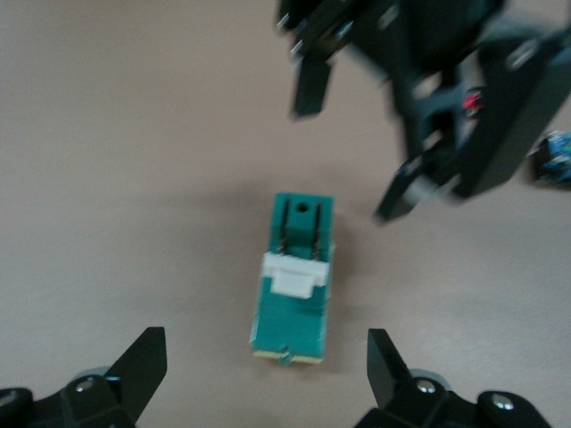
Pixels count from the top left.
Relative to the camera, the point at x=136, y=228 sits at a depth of 11 inches.
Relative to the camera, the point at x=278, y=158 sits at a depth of 13 inches.
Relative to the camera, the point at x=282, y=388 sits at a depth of 9 inches.
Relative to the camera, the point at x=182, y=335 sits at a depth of 9 inches.
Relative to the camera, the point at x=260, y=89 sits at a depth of 15 inches.
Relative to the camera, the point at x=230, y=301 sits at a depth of 10 inches.
